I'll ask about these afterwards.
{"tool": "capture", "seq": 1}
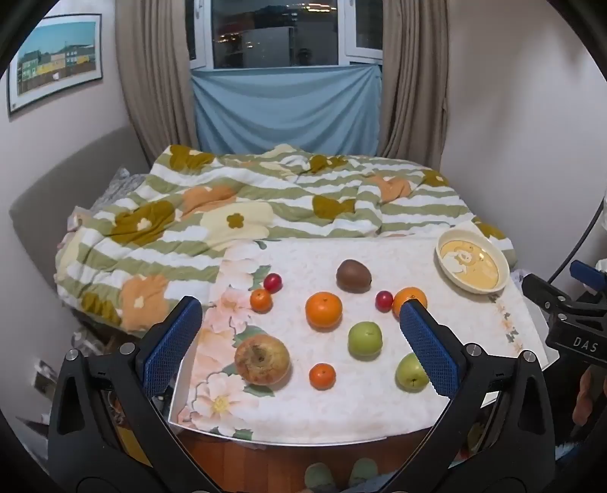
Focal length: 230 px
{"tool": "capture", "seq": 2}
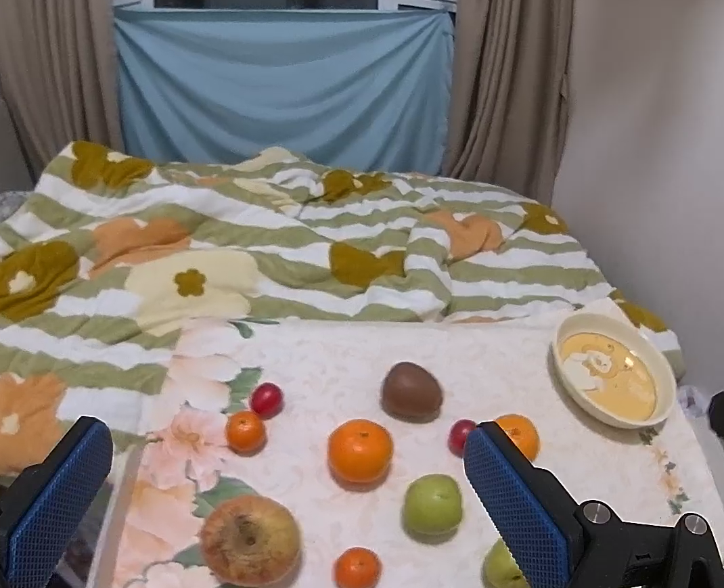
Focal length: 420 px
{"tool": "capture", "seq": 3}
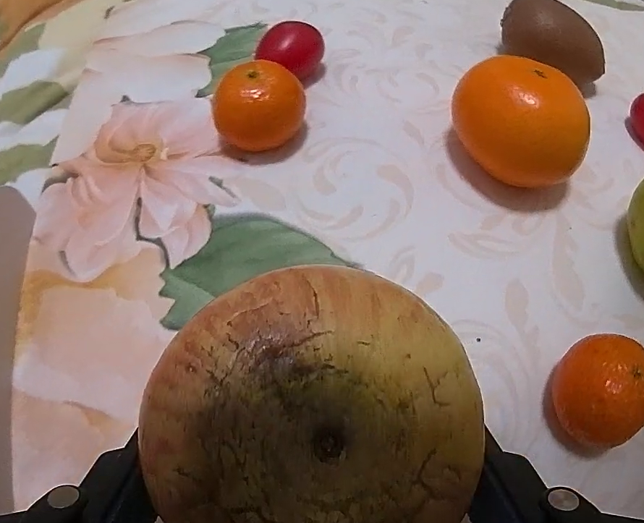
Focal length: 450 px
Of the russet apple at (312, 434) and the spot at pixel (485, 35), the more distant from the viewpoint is the spot at pixel (485, 35).
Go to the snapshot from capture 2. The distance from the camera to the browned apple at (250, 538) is 241 mm.
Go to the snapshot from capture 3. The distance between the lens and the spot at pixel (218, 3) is 246 mm.
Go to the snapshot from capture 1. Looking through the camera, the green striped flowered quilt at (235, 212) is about 866 mm away.
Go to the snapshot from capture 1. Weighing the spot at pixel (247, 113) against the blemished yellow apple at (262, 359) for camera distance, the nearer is the blemished yellow apple at (262, 359).
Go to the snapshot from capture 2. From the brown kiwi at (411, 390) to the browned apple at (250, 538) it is 211 mm.
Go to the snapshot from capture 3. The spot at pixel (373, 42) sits 222 mm from the camera.
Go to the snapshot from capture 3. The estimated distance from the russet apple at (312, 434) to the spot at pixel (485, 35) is 256 mm.
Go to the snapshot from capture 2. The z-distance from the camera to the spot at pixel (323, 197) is 1242 mm.
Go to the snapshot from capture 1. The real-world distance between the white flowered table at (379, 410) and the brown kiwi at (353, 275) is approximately 230 mm.
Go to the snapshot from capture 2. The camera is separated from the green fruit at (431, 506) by 292 mm.
